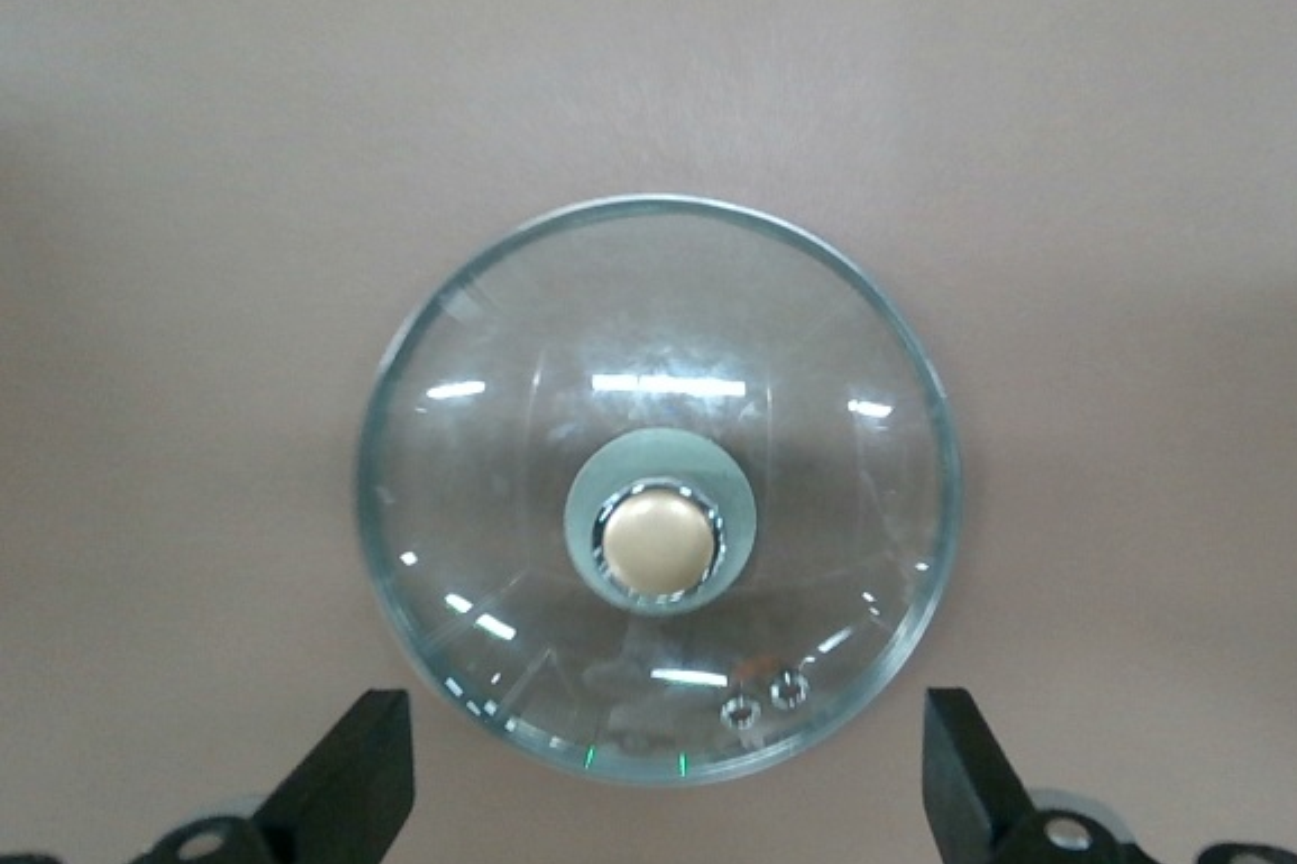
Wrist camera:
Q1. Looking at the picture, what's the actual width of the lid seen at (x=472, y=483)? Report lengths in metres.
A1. 0.24

